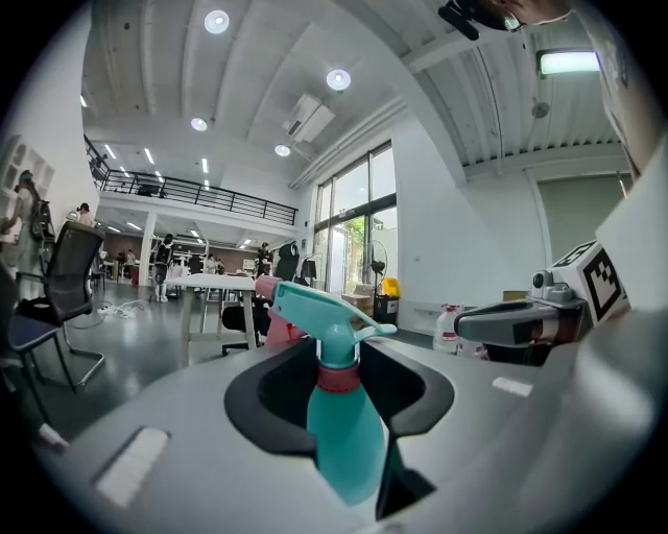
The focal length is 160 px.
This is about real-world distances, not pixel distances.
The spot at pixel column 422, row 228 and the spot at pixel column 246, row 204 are 5.7 m apart.
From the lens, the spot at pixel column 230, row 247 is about 7.7 m away.
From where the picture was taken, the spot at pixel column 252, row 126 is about 4.1 m away.
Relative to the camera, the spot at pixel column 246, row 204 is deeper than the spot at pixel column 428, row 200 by 2.8 m.
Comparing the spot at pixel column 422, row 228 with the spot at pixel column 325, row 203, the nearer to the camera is the spot at pixel column 422, row 228.
